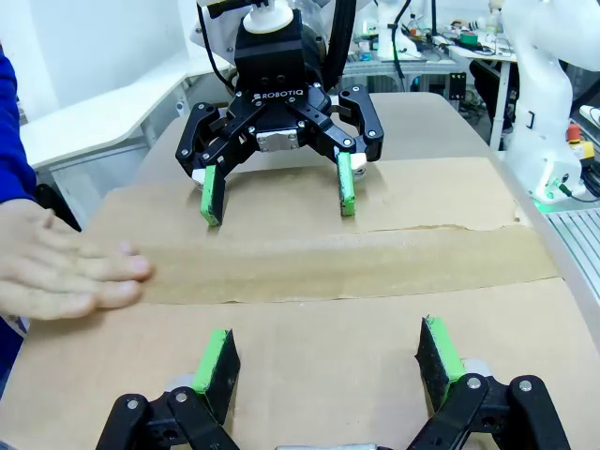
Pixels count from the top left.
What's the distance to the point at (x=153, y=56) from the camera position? About 216.6 cm
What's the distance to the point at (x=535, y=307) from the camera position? About 15.1 cm
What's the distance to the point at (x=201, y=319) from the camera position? About 17.5 cm
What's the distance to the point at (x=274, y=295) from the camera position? About 18.3 cm
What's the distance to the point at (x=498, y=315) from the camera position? About 15.3 cm
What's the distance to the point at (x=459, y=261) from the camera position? About 18.4 cm
